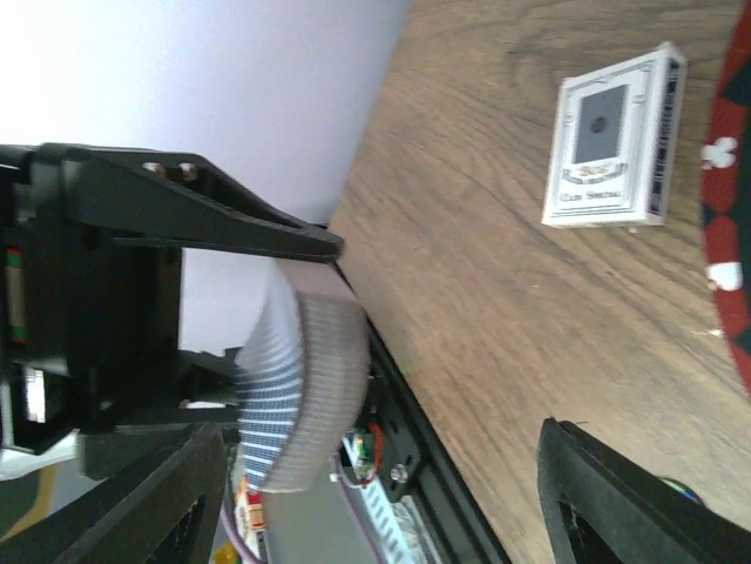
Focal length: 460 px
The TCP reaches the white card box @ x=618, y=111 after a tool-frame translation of 5 inches to the right, 2 inches up and 8 inches forward.
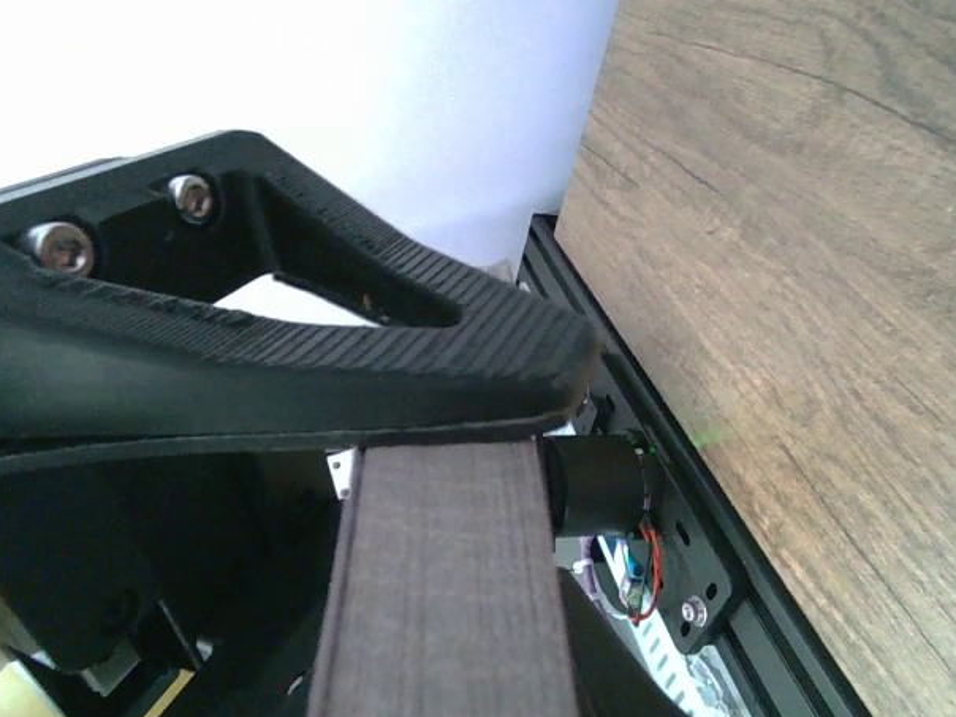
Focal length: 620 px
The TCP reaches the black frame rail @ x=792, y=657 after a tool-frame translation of 6 inches to the right, 6 inches down and 5 inches forward.
